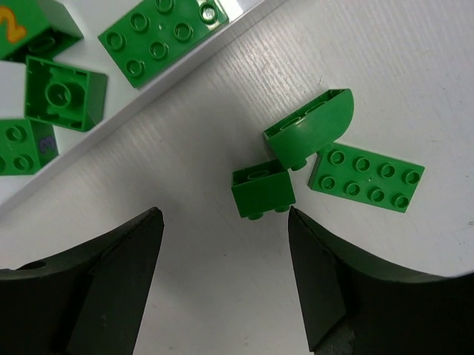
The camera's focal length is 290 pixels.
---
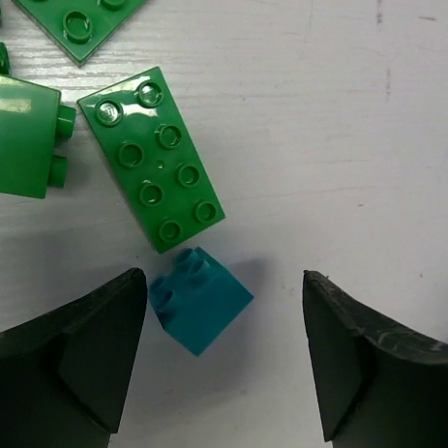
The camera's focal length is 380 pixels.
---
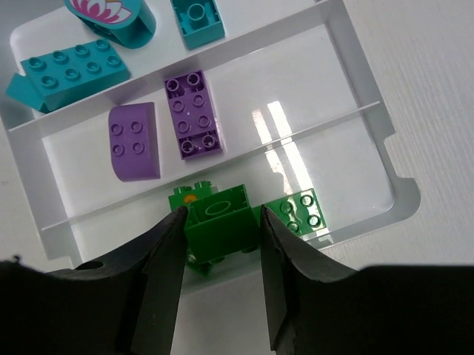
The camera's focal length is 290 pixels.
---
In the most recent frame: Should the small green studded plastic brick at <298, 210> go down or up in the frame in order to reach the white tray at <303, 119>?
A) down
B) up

B) up

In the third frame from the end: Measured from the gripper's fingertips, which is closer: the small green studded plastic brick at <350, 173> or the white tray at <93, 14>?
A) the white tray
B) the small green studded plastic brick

B) the small green studded plastic brick

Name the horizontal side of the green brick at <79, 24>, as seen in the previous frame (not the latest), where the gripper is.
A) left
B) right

B) right

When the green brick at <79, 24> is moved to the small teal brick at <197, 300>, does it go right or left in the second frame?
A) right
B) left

A) right

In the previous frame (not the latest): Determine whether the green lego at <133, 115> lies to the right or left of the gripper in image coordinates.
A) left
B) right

A) left

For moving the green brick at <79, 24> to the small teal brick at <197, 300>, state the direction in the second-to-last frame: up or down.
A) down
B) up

A) down

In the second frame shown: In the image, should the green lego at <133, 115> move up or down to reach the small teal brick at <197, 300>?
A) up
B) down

B) down

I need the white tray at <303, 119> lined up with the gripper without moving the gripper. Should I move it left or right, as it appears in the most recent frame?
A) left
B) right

A) left

